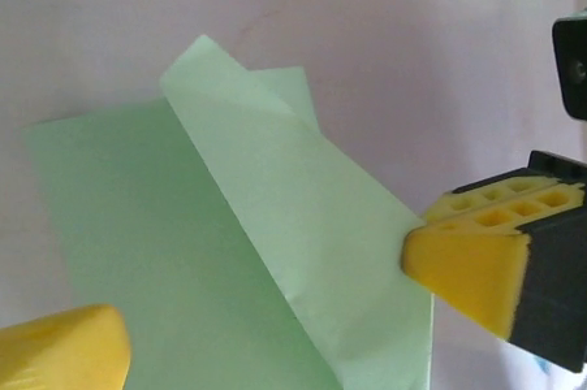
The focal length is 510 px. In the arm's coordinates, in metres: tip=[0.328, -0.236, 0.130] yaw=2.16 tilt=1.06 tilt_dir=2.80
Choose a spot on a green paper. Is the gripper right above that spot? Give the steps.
Green paper: at (326, 228)
Where the gripper would land: (76, 275)
Offset right in the picture ≈ 0.044 m
Offset up in the picture ≈ 0.014 m
Picture right, in the arm's axes = (cos(yaw), sin(yaw)) = (cos(2.16), sin(2.16)) = (-0.556, 0.831)
Picture up, in the arm's axes = (-sin(yaw), cos(yaw)) = (-0.831, -0.556)
Move = offset right · picture right + offset up · picture up = 0.044 · (-0.556, 0.831) + 0.014 · (-0.831, -0.556) = (-0.036, 0.029) m
Goal = tip + move = (0.328, -0.236) + (-0.036, 0.029) = (0.292, -0.207) m
Length of the move = √((-0.036)² + 0.029²) = 0.046 m
Lined up (within 0.02 m)? 0.046 ≥ 0.02, so no
